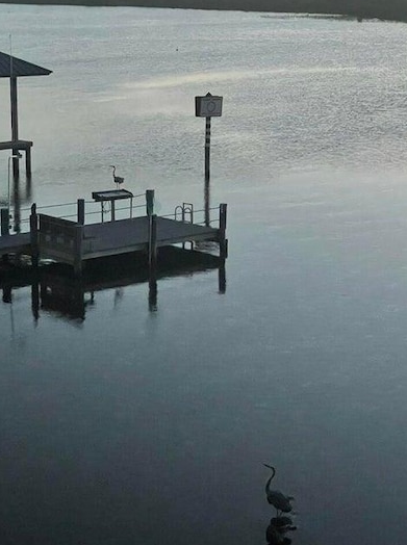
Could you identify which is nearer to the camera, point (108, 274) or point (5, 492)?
point (5, 492)

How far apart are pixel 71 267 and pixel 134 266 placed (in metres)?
1.80

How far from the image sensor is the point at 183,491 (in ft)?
62.5

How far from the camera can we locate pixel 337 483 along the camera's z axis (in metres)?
19.4

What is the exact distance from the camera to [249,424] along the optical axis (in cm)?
2178

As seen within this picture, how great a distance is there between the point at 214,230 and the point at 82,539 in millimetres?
16690

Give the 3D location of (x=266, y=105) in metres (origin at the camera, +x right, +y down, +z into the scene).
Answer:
(3.65, -9.61, 68.25)

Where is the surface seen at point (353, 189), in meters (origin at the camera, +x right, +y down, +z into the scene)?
(5.52, -3.04, 43.63)

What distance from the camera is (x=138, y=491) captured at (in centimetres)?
1905

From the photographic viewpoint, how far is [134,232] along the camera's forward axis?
1292 inches

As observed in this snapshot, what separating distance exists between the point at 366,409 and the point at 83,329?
768 cm

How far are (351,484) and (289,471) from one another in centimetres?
108

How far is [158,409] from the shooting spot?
73.8 ft

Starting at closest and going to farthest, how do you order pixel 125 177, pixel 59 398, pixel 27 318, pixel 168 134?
pixel 59 398, pixel 27 318, pixel 125 177, pixel 168 134

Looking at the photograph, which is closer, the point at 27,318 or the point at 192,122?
the point at 27,318

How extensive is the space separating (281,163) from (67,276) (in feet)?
63.7

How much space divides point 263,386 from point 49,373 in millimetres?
4436

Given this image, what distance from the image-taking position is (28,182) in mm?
43879

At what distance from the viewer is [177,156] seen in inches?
1960

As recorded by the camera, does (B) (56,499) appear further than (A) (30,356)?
No

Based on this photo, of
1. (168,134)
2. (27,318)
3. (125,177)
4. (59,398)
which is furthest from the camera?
(168,134)

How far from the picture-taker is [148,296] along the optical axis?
29.9m

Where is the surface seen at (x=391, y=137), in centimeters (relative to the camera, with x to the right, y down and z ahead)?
(912, -653, 5747)
